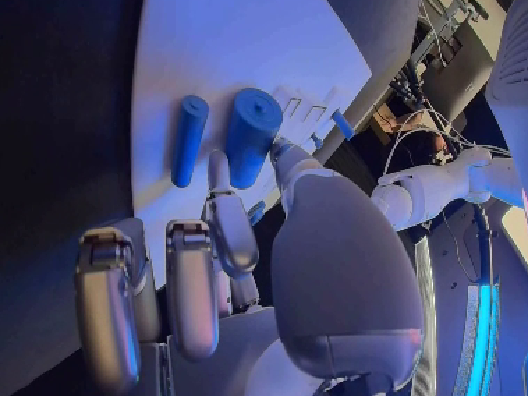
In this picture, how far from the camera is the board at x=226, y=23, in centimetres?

7.2

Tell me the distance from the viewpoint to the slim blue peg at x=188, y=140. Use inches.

3.6

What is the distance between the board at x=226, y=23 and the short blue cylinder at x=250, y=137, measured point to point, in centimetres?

5.2

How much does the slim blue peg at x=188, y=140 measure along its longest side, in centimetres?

4.9

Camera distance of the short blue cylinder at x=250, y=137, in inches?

4.2

